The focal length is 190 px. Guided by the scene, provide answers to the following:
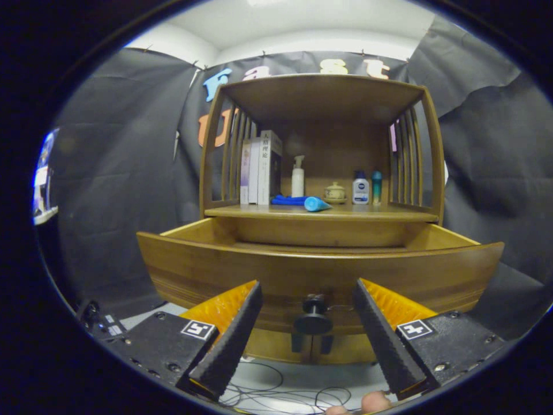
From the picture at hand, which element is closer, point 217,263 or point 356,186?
point 217,263

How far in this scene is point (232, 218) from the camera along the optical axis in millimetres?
485

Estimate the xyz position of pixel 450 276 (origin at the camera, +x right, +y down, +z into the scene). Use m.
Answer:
(0.189, 0.092, 0.121)

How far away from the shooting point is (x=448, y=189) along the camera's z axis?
71.8cm

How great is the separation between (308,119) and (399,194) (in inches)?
18.39

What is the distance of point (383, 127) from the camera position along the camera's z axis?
59.7 centimetres

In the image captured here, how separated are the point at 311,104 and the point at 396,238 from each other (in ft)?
1.759

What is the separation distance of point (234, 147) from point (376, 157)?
52.6 centimetres

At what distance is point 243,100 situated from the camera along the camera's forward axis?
478mm

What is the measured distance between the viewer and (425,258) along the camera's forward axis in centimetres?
13.0

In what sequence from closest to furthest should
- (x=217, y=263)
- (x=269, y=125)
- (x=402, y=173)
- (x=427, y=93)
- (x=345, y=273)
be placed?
(x=345, y=273) → (x=217, y=263) → (x=427, y=93) → (x=402, y=173) → (x=269, y=125)

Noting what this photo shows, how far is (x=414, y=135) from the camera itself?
37.5 cm

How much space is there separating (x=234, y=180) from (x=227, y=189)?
2.39 inches

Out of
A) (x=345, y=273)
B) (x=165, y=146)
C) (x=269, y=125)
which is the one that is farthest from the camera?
(x=165, y=146)

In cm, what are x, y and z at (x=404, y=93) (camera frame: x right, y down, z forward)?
(32.3, -37.0, 31.5)

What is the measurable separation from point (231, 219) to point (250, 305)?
1.272 ft

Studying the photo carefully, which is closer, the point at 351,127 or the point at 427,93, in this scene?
the point at 427,93

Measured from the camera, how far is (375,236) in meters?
0.426

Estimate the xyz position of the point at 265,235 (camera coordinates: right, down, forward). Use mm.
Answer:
(-32, 86, 497)

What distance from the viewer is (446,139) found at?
2.136 feet

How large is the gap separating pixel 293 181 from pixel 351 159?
0.809 feet

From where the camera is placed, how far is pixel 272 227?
487mm

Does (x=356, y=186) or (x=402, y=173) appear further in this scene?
(x=356, y=186)
